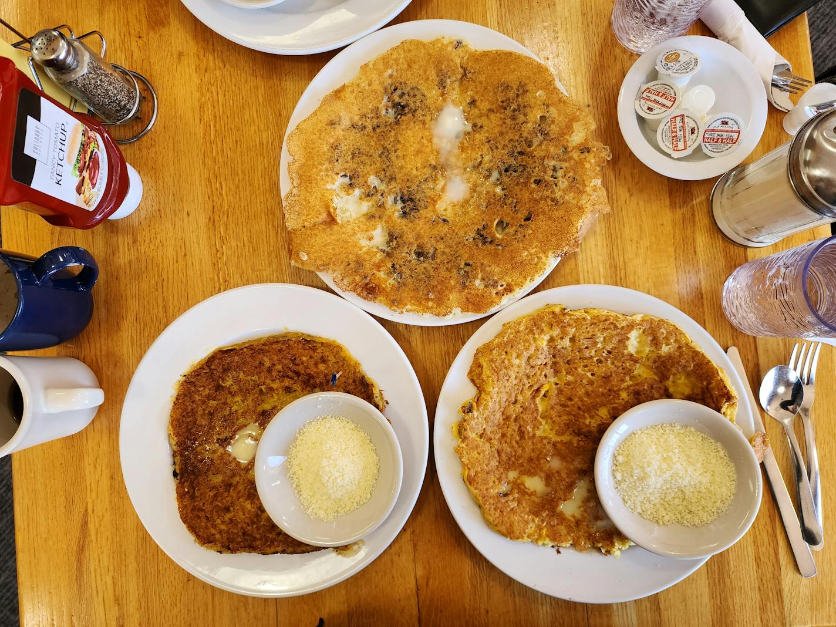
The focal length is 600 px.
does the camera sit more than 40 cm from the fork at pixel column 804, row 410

yes

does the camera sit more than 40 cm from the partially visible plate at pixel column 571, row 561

yes

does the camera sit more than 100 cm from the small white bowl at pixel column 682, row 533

no

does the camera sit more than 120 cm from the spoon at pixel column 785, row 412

no

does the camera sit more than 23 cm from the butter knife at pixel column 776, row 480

yes

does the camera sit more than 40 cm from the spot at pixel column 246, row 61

yes

